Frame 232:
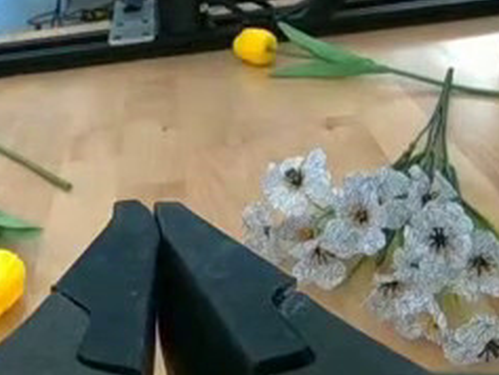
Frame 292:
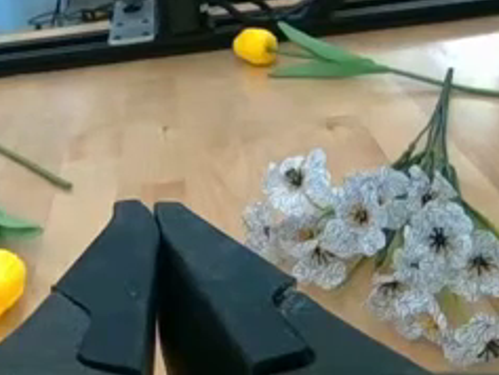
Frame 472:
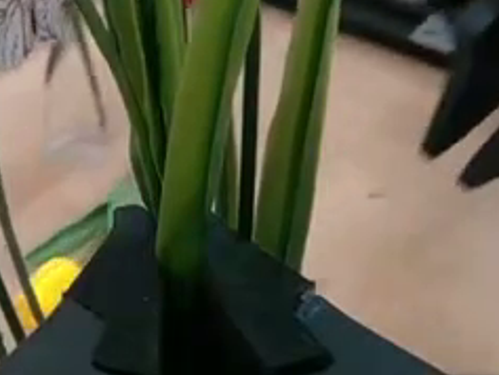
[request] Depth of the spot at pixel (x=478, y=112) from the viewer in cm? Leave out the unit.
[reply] 43.0
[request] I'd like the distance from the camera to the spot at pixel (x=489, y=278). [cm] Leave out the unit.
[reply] 50.0
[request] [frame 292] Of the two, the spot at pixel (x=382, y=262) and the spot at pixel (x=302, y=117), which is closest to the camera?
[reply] spot at pixel (x=382, y=262)
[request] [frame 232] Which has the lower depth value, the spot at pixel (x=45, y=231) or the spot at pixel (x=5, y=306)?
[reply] spot at pixel (x=5, y=306)
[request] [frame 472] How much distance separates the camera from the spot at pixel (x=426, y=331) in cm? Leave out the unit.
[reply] 45.7
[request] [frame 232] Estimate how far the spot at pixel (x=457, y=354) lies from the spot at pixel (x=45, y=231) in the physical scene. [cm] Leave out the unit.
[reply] 25.0
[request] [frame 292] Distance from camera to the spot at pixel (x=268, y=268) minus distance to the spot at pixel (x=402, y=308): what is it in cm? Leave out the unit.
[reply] -26.3
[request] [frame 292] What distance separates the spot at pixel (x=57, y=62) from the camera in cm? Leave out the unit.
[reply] 74.7
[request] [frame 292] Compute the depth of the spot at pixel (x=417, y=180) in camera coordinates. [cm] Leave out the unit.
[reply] 37.2
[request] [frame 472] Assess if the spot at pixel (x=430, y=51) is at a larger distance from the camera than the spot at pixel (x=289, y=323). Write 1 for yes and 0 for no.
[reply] 1
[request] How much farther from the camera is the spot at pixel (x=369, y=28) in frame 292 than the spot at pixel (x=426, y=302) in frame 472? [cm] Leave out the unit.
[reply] 30.8
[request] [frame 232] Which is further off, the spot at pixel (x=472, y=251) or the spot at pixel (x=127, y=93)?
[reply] spot at pixel (x=127, y=93)
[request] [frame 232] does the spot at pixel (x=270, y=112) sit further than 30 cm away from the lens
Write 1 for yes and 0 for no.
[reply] 1
